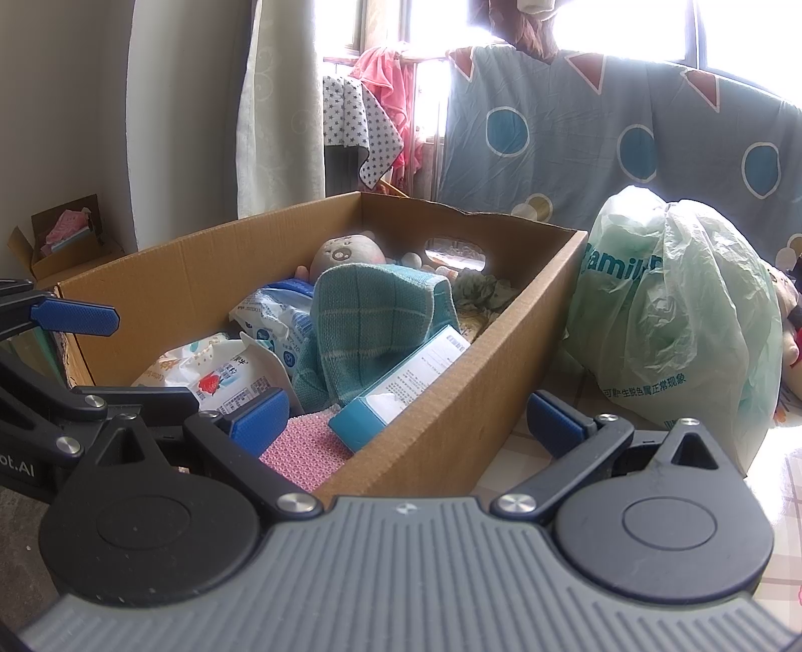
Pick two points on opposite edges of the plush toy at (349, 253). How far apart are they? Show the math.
Real size ≈ 7.5 cm
Edges: (311, 264), (378, 245)
Apparent size = sqrt((378 - 311)^2 + (264 - 245)^2) = 70 px
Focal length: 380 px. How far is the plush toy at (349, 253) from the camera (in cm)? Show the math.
Distance = focal length * real size / apparent size = 380 * 7.5 / 70 = 40.7 cm
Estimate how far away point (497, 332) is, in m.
0.17
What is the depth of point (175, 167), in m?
0.68
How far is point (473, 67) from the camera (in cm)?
141.0
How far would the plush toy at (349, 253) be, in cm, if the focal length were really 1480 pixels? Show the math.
Distance = focal length * real size / apparent size = 1480 * 7.5 / 70 = 158.6 cm
